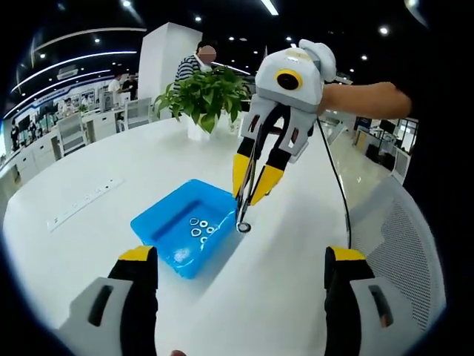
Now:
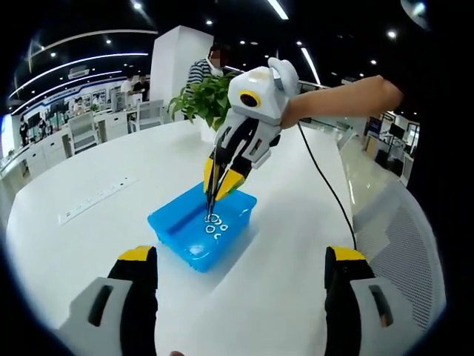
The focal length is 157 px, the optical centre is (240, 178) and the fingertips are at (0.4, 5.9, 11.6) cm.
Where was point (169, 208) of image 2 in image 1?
[153, 211]
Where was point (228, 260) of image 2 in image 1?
[216, 265]
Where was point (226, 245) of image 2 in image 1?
[213, 248]
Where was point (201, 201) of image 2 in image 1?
[188, 202]
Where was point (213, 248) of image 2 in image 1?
[200, 253]
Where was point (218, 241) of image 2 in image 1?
[204, 245]
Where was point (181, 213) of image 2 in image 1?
[165, 217]
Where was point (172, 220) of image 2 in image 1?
[156, 224]
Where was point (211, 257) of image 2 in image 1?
[197, 263]
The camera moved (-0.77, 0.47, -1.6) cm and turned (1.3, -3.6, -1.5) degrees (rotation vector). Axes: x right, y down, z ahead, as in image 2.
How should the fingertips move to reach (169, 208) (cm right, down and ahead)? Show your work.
Same point in image 1: (153, 211)
Lens distortion: too large to triangulate
Depth ≈ 25.2 cm
Right of the camera ≈ -12.5 cm
Down from the camera ≈ 5.2 cm
Offset = (right, down, depth) − fingertips = (-12.5, 5.2, 25.2) − (0.4, 5.9, 11.6) = (-12.9, -0.7, 13.6) cm
Is that point where the fingertips would close? no
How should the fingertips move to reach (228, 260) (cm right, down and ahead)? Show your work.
Same point in image 1: (216, 265)
Lens distortion: too large to triangulate
Depth ≈ 22.8 cm
Right of the camera ≈ -1.9 cm
Down from the camera ≈ 13.3 cm
Offset = (right, down, depth) − fingertips = (-1.9, 13.3, 22.8) − (0.4, 5.9, 11.6) = (-2.3, 7.4, 11.2) cm
Is that point where the fingertips would close? no
